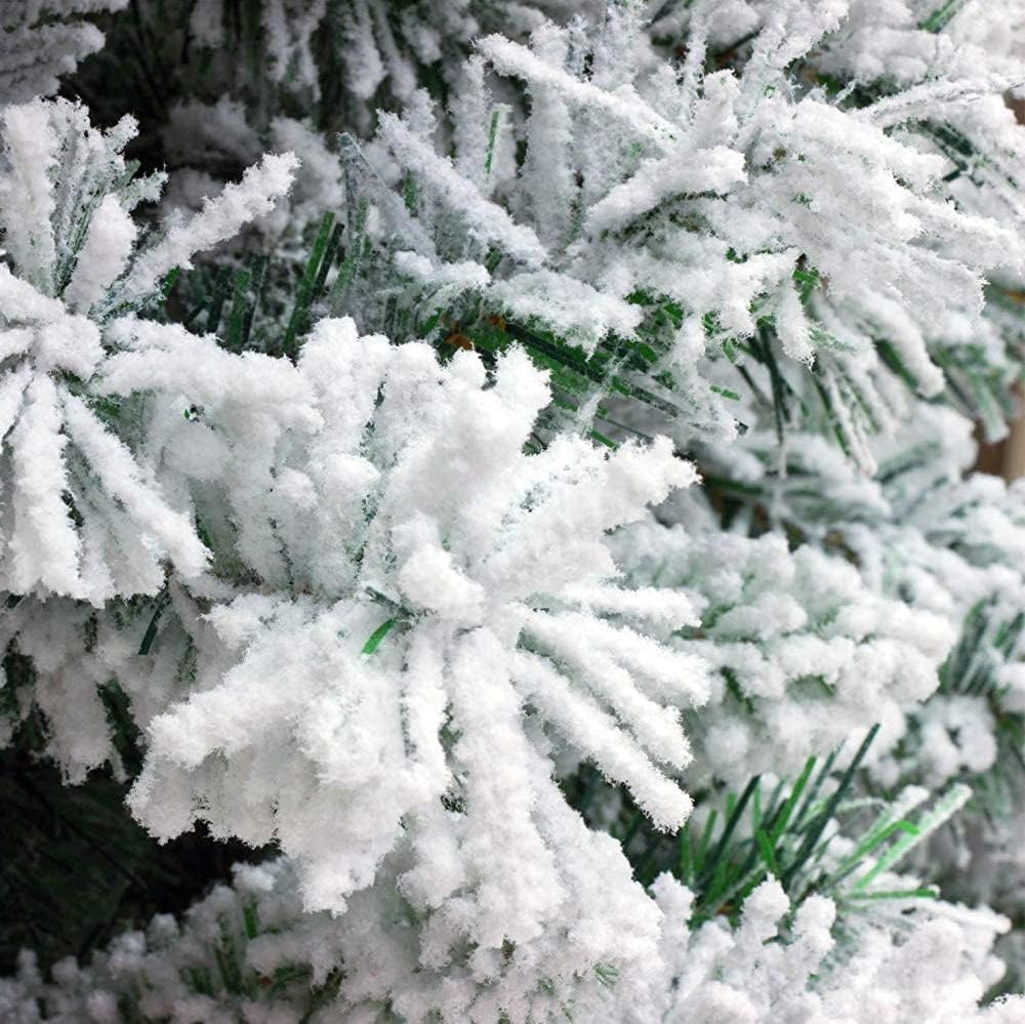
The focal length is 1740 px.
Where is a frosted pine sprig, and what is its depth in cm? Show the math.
Pixel: (429, 639)
Endpoints: (342, 905), (517, 357)
Size in pixels = sqrt((517 - 342)^2 + (905 - 357)^2) = 575 px
Actual size: about 8.0 cm
Depth = focal length * actual size / size in pixels = 1740 * 8.0 / 575 = 24.2 cm
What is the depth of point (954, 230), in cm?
27.2
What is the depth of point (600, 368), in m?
0.297
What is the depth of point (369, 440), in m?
0.260
